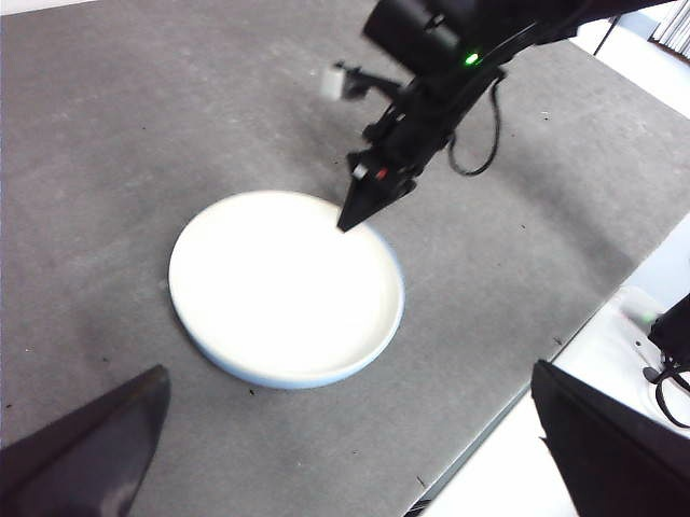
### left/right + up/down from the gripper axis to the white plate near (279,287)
70 millimeters left, 116 millimeters down

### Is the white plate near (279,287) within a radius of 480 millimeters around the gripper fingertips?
Yes

